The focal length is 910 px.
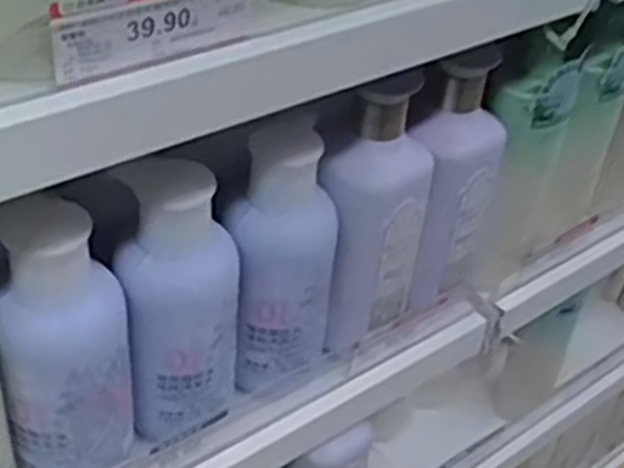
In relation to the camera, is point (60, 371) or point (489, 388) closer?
point (60, 371)

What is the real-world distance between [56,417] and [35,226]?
0.387 feet

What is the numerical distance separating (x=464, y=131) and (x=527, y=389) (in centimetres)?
58.9

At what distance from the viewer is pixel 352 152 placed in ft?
1.960

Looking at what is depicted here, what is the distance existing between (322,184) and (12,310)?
0.703 feet

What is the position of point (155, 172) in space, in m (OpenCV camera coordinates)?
(-0.092, -0.036, 0.533)

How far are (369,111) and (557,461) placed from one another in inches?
34.54

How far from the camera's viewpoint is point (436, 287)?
28.38 inches

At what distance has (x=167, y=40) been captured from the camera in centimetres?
41.2

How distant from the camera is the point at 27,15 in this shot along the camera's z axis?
371 millimetres

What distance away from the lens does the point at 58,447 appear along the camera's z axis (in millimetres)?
547

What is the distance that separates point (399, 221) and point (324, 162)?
0.244 ft

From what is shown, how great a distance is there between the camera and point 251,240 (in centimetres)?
58.3

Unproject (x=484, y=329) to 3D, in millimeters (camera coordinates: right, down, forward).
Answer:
(145, 80, 761)

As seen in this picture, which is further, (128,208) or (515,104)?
(515,104)

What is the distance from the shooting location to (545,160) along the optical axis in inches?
28.45

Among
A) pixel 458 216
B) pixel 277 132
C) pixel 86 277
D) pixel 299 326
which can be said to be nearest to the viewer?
pixel 86 277

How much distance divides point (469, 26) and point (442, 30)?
0.055 feet

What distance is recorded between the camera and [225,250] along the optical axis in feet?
1.886

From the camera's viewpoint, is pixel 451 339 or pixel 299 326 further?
pixel 451 339

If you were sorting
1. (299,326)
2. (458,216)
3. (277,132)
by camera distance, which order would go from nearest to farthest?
(277,132) → (299,326) → (458,216)

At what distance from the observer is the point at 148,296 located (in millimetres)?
536

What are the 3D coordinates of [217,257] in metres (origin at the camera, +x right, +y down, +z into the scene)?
(-0.059, 0.015, 0.567)
